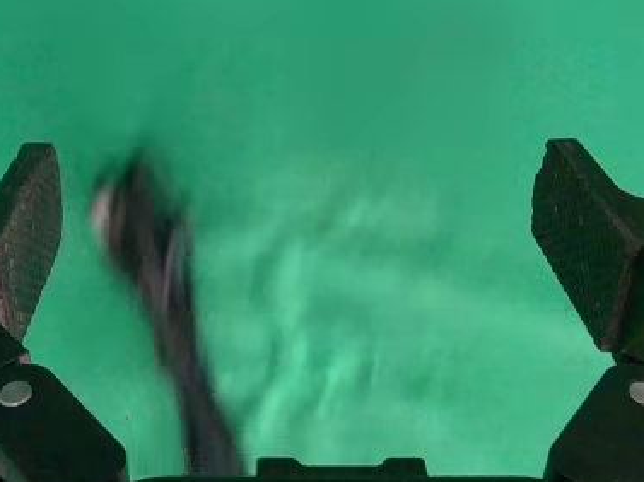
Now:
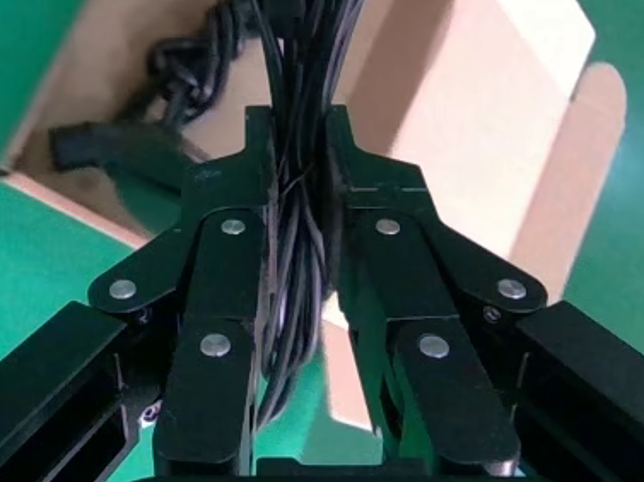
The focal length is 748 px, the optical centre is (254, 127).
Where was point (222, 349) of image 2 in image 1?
on the gripper
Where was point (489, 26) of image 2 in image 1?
out of view
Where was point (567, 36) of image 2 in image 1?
out of view
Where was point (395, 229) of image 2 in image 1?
on the gripper
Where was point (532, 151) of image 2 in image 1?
out of view
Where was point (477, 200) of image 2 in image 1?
out of view
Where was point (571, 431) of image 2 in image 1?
on the gripper
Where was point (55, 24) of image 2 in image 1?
out of view
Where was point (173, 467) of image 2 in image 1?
on the gripper
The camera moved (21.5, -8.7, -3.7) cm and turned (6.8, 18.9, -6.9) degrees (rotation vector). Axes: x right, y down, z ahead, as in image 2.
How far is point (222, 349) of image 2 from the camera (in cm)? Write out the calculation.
In image 1: it moves with the camera, so can't triangulate
Depth by eye ≈ 8.8 cm
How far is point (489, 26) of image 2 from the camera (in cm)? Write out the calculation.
In image 1: out of view, so can't triangulate
Depth by eye ≈ 45.1 cm
